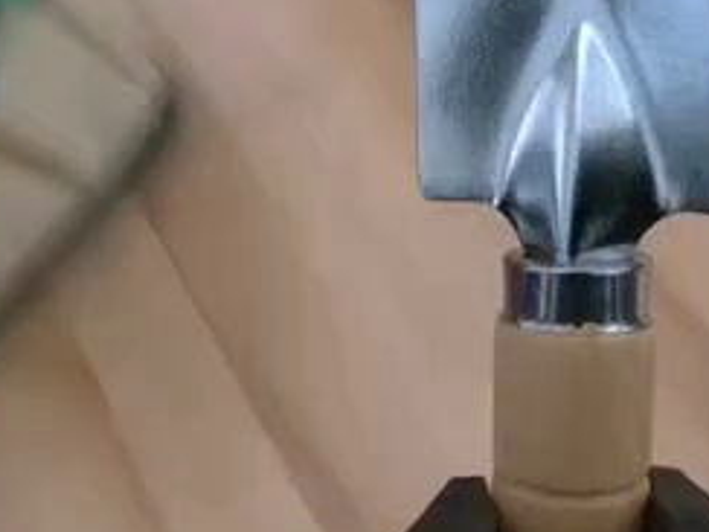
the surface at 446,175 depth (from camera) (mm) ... 98
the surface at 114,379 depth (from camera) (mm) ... 354
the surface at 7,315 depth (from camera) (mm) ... 383
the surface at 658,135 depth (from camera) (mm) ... 89
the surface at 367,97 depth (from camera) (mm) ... 360
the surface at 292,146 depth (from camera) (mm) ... 364
